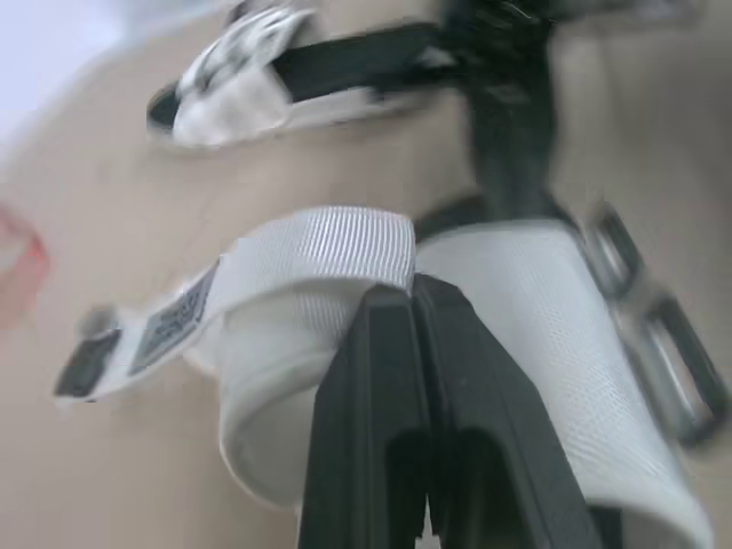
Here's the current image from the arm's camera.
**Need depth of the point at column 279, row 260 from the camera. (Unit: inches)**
Estimated at 3.8 inches.

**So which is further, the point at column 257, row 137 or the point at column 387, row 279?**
the point at column 257, row 137

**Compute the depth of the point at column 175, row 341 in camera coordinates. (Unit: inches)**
Its depth is about 4.1 inches.

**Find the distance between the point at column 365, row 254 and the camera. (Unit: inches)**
Maybe 3.7 inches.

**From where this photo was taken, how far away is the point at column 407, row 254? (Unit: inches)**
Looks like 3.9 inches.

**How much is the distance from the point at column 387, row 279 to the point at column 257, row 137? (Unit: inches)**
Estimated: 11.4 inches.

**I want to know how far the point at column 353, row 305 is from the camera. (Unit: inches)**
I'd estimate 3.6 inches.

